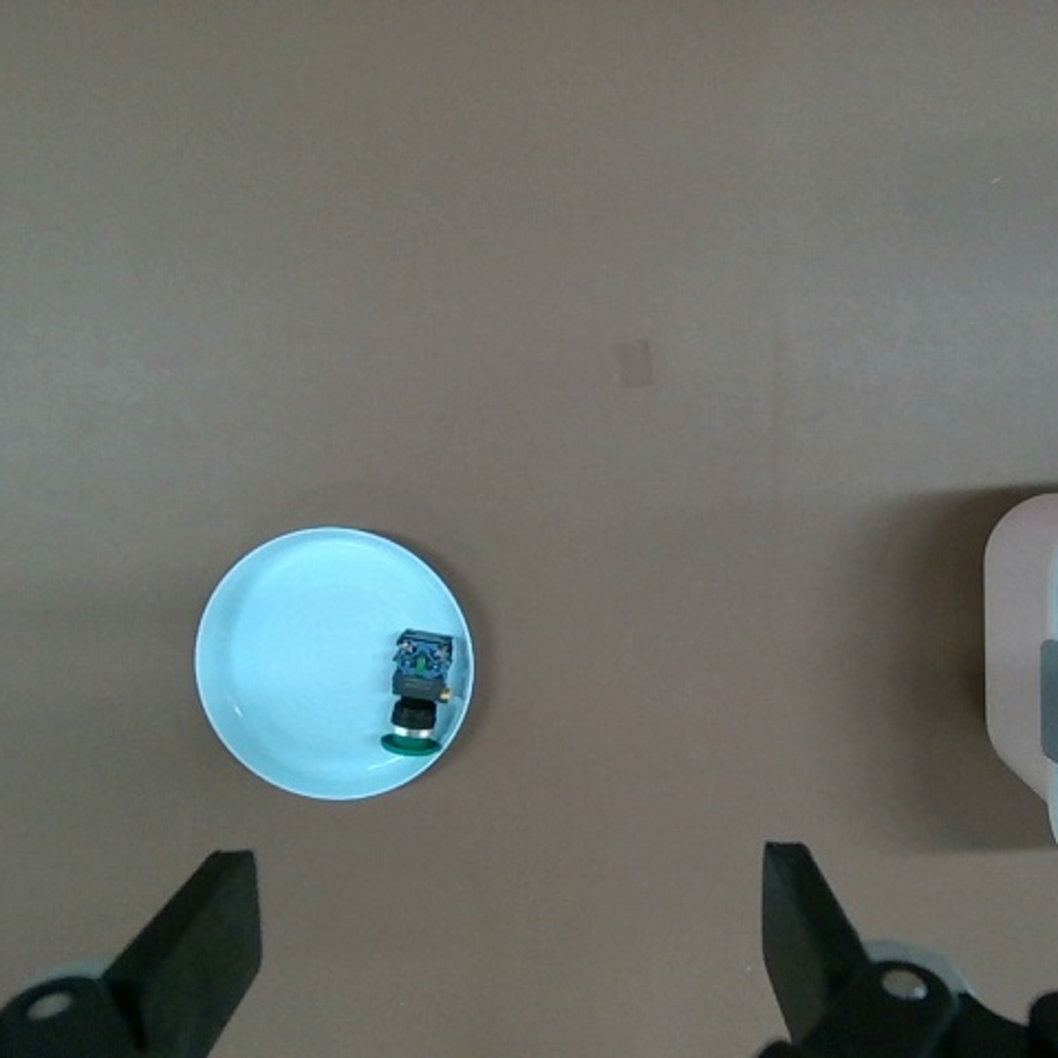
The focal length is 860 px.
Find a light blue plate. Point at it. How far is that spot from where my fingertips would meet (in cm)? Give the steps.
Where the fingertips would meet: pixel (515, 861), depth ≈ 16.4 cm
Light blue plate: pixel (305, 618), depth ≈ 57.7 cm
Ahead = object depth - fingertip depth = 57.7 - 16.4 = 41.3 cm
Right of the fingertips ≈ -16.8 cm
Down from the fingertips ≈ -0.8 cm
Total distance = √(ahead² + right² + down²) = √(41.3² + (-16.8)² + (-0.8)²) = 44.6 cm
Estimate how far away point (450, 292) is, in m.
0.556
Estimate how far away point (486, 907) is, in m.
0.600
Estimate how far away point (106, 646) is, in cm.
58.0
